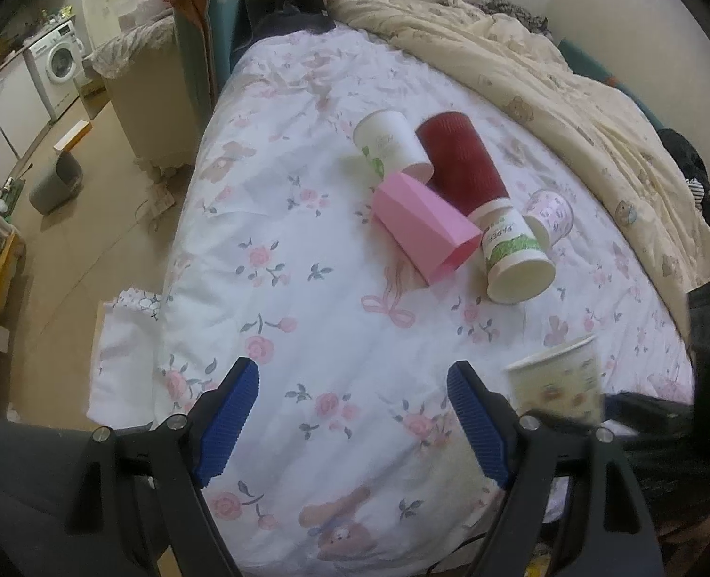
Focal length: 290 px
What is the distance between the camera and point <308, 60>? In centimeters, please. The camera is 40.9 centimeters from point <308, 60>.
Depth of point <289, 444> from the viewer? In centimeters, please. Somewhere near 17.3 centimeters.
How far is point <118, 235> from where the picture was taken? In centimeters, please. Estimated at 72.8 centimeters.
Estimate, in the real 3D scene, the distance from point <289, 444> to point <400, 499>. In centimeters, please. approx 9.0 centimeters
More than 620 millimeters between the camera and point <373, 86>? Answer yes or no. no
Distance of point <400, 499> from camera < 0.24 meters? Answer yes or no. yes
